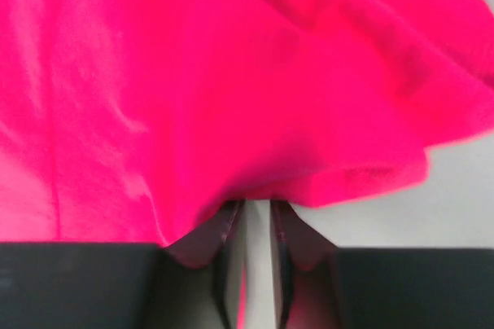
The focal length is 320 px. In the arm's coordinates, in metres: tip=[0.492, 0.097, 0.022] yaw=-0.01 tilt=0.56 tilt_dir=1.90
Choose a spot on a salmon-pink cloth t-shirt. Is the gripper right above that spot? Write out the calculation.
Salmon-pink cloth t-shirt: pixel (168, 90)
Spot straight below the gripper: (255, 197)
Offset right in the image ≈ -0.035 m
Offset up in the image ≈ 0.049 m
Image right, in the arm's axes = (cos(yaw), sin(yaw)) = (cos(-0.01), sin(-0.01)) = (1.000, -0.010)
Image up, in the arm's axes = (-sin(yaw), cos(yaw)) = (0.010, 1.000)
Move = offset right × image right + offset up × image up = -0.035 × (1.000, -0.010) + 0.049 × (0.010, 1.000) = (-0.035, 0.049) m
Goal = tip + move = (0.492, 0.097) + (-0.035, 0.049) = (0.457, 0.146) m
Length of the move = √((-0.035)² + 0.049²) = 0.060 m
Lined up (within 0.02 m)? 0.060 ≥ 0.02, so no
